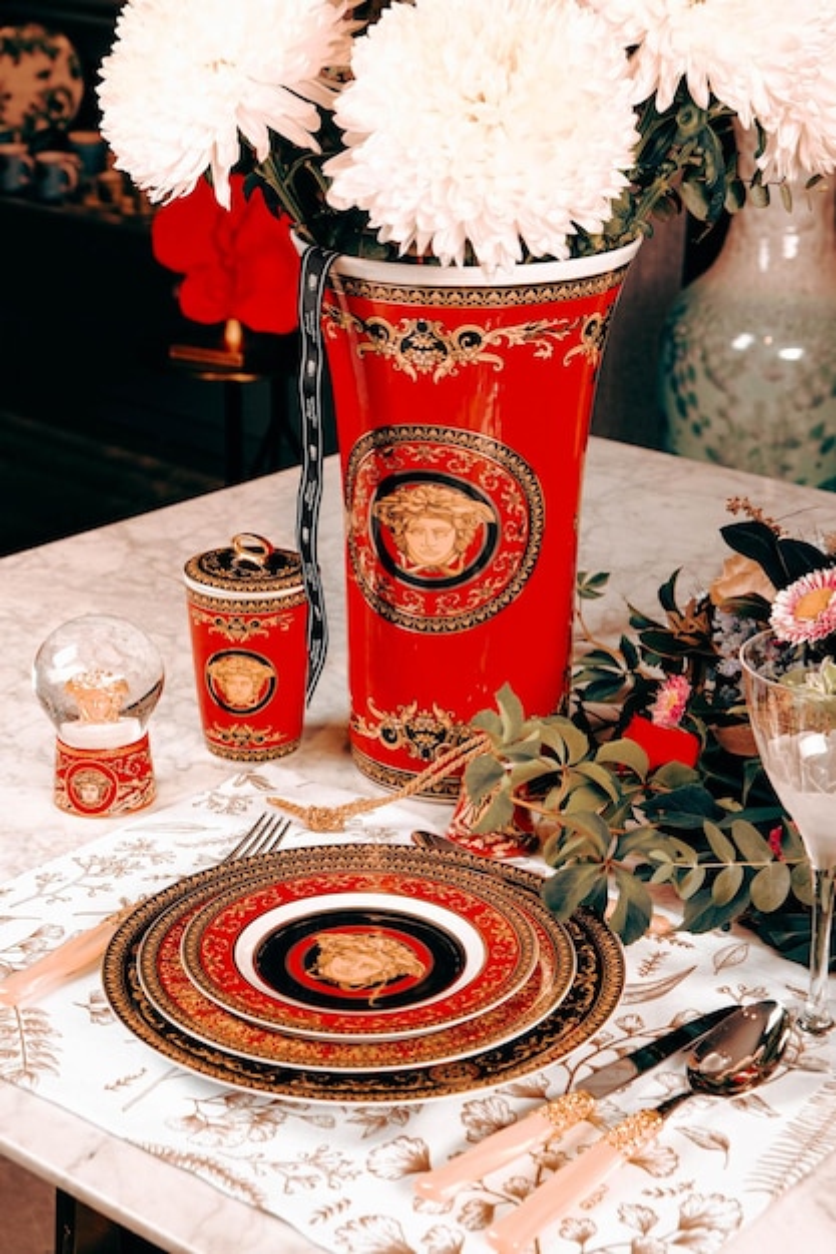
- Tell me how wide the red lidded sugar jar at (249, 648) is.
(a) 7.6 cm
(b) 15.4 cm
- a
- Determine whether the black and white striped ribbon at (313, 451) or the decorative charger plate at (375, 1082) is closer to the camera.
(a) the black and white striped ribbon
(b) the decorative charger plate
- b
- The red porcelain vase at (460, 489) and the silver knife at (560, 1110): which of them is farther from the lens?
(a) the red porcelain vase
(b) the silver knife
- a
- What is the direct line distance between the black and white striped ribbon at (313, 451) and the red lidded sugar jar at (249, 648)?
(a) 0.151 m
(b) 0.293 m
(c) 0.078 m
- a
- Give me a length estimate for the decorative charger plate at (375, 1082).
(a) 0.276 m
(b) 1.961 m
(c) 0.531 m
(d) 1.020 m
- a
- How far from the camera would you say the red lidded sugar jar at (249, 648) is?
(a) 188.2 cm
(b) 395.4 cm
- a
